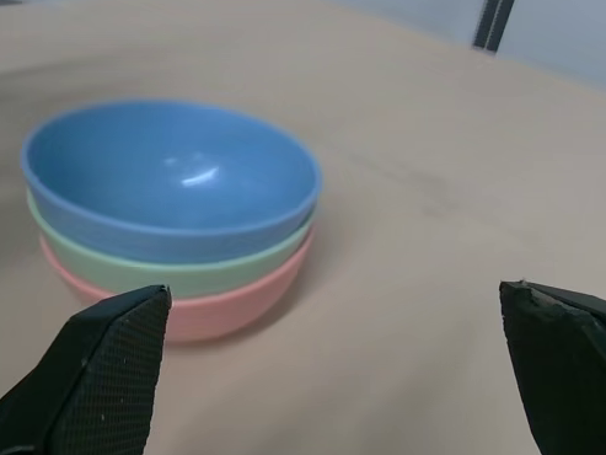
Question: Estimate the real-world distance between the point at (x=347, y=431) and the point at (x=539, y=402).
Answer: 0.141 metres

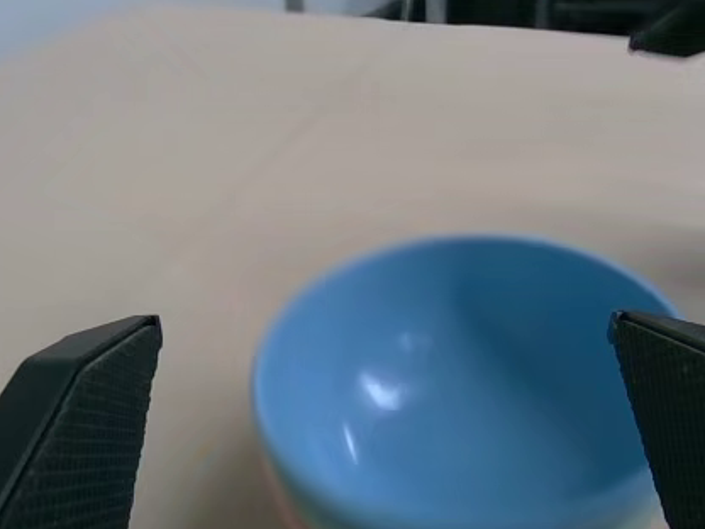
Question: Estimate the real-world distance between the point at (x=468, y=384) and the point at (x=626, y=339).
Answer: 0.158 metres

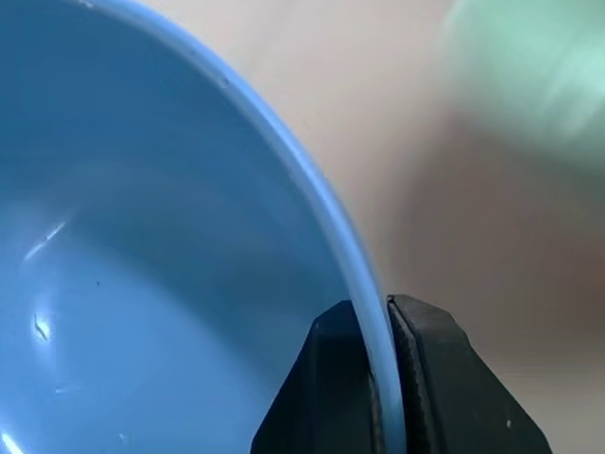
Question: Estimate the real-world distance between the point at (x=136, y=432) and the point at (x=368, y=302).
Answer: 0.080 metres

